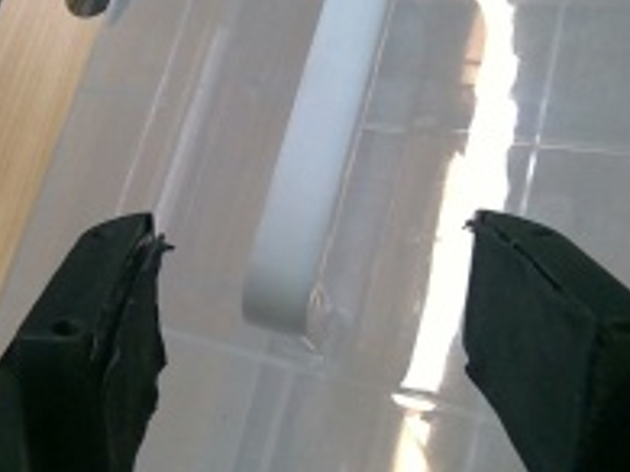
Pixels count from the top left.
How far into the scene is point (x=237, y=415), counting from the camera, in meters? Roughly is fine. 0.35 m
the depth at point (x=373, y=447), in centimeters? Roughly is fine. 33 cm
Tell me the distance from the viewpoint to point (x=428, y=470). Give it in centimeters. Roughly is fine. 31 cm
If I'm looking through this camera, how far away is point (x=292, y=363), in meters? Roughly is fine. 0.35 m
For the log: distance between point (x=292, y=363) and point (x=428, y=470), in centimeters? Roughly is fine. 8 cm
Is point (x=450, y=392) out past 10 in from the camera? Yep
